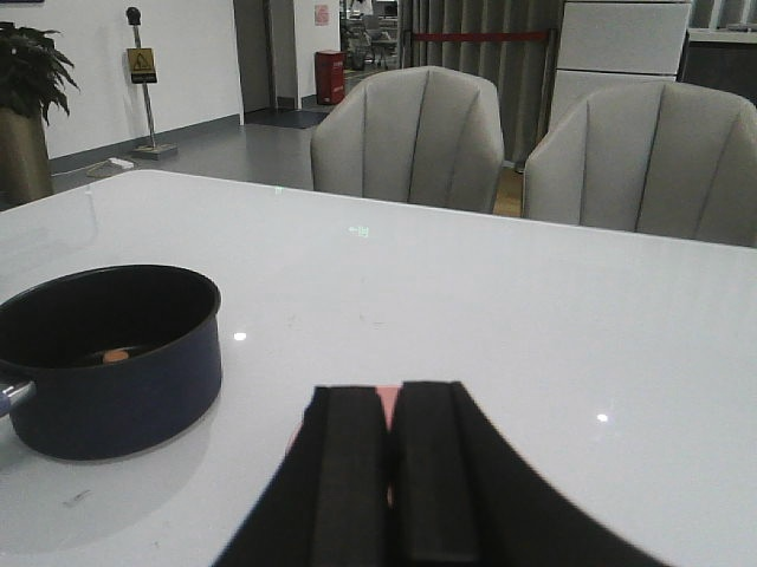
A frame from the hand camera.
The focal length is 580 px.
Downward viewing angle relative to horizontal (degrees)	26
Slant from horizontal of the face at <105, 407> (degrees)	83
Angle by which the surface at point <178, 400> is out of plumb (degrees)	6
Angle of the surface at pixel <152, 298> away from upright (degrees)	2
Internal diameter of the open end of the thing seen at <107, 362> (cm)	16
